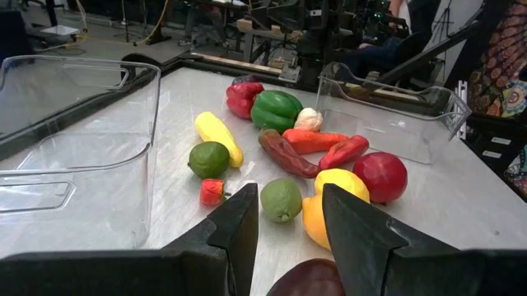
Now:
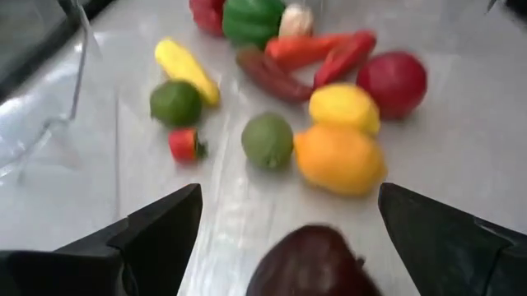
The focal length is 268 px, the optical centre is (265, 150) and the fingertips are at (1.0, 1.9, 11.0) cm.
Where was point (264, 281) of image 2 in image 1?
[280, 293]
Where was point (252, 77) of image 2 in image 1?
[270, 153]
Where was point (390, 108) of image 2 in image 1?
[378, 194]
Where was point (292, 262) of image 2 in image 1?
[303, 281]
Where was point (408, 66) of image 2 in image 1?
[393, 164]
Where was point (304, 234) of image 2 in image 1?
[312, 263]
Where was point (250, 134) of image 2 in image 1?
[269, 192]
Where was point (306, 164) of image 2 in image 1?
[310, 222]
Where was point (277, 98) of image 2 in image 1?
[290, 171]
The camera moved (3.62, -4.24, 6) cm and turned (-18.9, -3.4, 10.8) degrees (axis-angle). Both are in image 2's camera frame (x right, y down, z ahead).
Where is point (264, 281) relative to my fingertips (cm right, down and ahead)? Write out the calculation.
Match in image 1: (280, 293)
Lens distortion: small
With the camera's turn undone = (280, 293) rotated by (18.9, 3.4, -10.8) degrees = (310, 188)
Disparity in y = 188 − 281 = -93 px
Pixels from centre = 188 − 150 = 38 px
Depth = (focal length × move down − pixels from centre × move ahead) / disparity = (268 × (-4.24) − 38 × 6) / (-93) = (-1136.32 − 228) / (-93) = -1364.32 / (-93) = 14.7 cm
Right of the camera = (x − centre x) × depth / focal length = (264 − 265) × 14.7 / 268 = -0.1 cm
Down from the camera = (y − centre y) × depth / focal length = (281 − 150) × 14.7 / 268 = 7.2 cm
From the fingertips = (right, down, depth) − fingertips = (-0.1, 7.2, 14.7) − (1.0, 1.9, 11.0) = (-1.1, 5.3, 3.7) cm
Between the fingers? no
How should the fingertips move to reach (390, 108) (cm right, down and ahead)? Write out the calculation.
Match in image 1: (378, 194)
Lens distortion: small
With the camera's turn undone = (378, 194) rotated by (18.9, 3.4, -10.8) degrees = (397, 81)
Disparity in y = 81 − 108 = -27 px
Pixels from centre = 81 − 150 = -69 px
Depth = (focal length × move down − pixels from centre × move ahead) / disparity = (268 × (-4.24) − (-69) × 6) / (-27) = (-1136.32 − (-414)) / (-27) = -722.32 / (-27) = 26.8 cm
Right of the camera = (x − centre x) × depth / focal length = (390 − 265) × 26.8 / 268 = 12.5 cm
Down from the camera = (y − centre y) × depth / focal length = (108 − 150) × 26.8 / 268 = -4.2 cm
From the fingertips = (right, down, depth) − fingertips = (12.5, -4.2, 26.8) − (1.0, 1.9, 11.0) = (11.5, -6.1, 15.8) cm
Between the fingers? no
